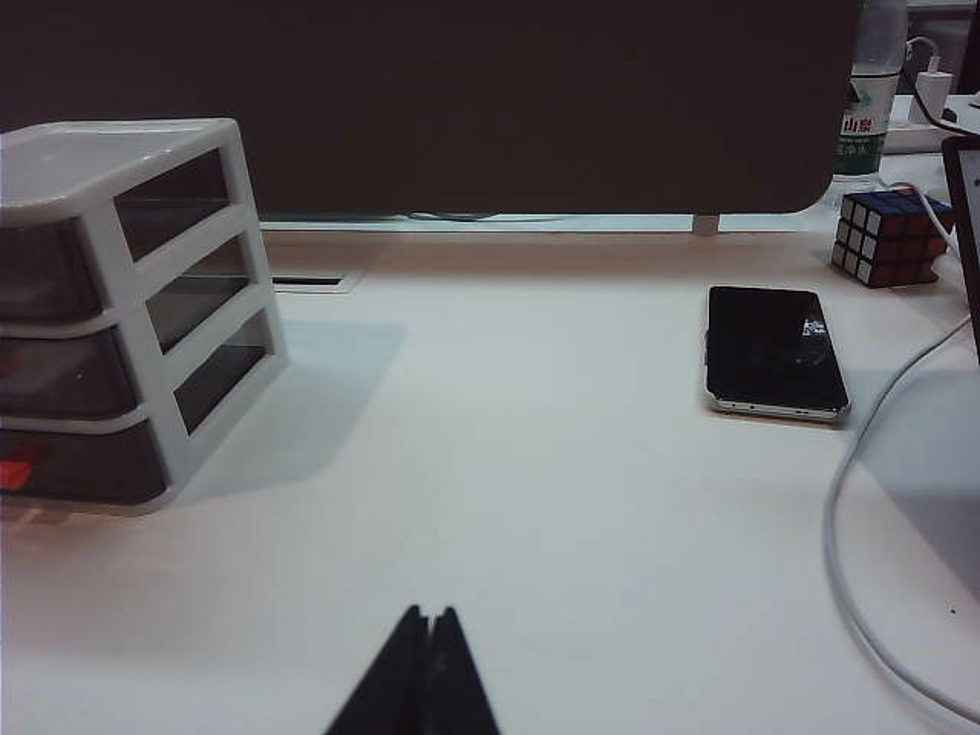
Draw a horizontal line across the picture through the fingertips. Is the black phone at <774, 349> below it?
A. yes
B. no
B. no
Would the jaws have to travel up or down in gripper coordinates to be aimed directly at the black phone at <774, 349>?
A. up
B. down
B. down
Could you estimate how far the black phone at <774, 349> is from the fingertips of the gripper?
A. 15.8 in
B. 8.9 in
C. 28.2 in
A. 15.8 in
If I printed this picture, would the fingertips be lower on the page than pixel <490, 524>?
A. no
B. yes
B. yes
